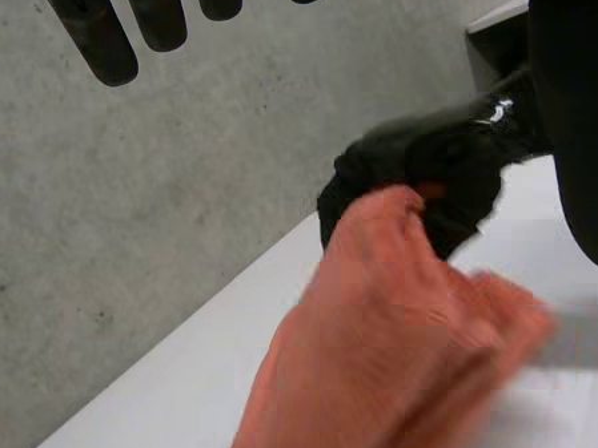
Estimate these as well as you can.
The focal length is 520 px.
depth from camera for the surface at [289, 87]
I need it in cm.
About 97.1 centimeters from the camera.
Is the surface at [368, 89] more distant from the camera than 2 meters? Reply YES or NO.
NO
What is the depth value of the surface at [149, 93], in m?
It's 0.751 meters away.
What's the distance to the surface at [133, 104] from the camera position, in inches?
Close to 28.8 inches.
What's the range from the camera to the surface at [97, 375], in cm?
Its depth is about 64.9 centimeters.
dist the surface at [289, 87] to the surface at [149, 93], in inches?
Around 11.9 inches, point to point.
